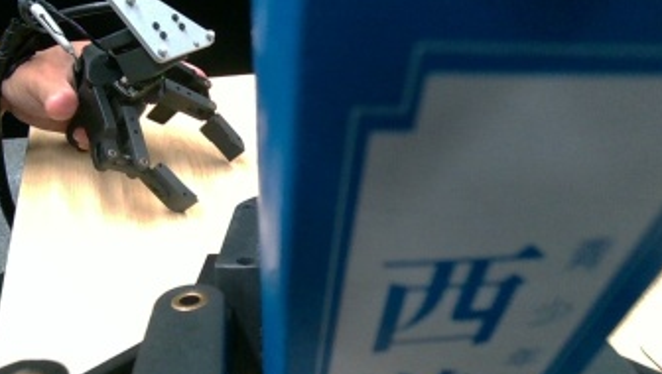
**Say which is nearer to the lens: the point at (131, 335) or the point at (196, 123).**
the point at (131, 335)

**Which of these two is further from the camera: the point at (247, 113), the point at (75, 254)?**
the point at (247, 113)

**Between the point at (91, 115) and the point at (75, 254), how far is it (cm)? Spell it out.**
ten centimetres

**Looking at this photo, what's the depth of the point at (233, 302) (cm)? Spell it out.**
eight centimetres

